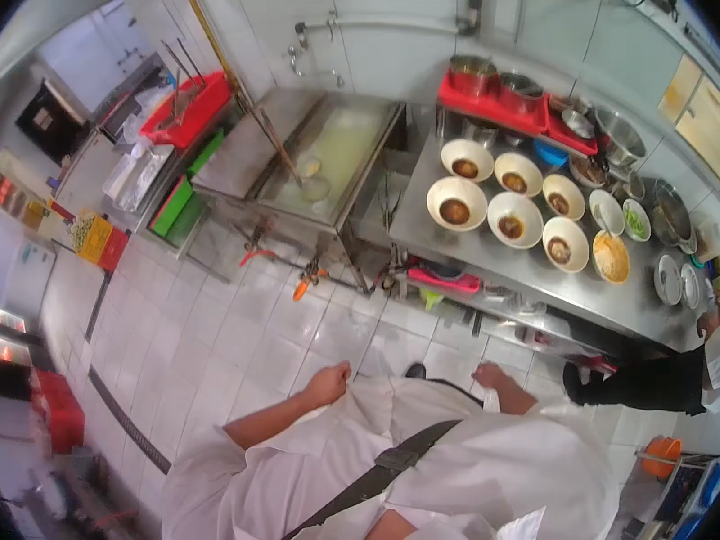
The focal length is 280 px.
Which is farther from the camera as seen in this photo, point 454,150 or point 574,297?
point 454,150

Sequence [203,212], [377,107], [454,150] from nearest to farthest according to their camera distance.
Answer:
[454,150] < [377,107] < [203,212]

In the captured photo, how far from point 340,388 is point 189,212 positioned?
126.1 cm

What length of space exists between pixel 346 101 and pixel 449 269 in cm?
74.4

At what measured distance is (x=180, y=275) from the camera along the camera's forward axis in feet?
5.401

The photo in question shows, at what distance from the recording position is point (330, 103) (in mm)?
964

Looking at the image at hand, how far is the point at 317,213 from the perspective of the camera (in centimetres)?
85.6

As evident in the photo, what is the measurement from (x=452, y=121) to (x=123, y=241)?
2946 mm

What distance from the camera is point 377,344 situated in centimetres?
141.9

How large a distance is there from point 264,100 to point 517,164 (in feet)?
3.617

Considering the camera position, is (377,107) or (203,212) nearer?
(377,107)

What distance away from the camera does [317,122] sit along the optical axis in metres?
0.982

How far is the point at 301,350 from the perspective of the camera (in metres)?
1.472

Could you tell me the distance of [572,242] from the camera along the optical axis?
0.593 meters

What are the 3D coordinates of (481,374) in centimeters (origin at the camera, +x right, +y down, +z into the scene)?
(32.4, 27.8, 64.9)

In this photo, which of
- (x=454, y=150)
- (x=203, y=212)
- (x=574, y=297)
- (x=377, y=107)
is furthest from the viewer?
(x=203, y=212)

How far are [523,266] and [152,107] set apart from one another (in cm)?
172.6

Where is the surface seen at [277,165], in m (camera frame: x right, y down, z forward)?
(-0.282, -0.360, 0.880)

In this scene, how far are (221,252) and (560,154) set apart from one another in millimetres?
1866

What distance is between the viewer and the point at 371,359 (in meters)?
1.396

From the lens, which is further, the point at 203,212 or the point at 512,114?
the point at 203,212

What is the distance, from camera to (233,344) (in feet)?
4.851

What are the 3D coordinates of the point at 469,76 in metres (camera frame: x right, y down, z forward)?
(0.331, -0.579, 0.636)
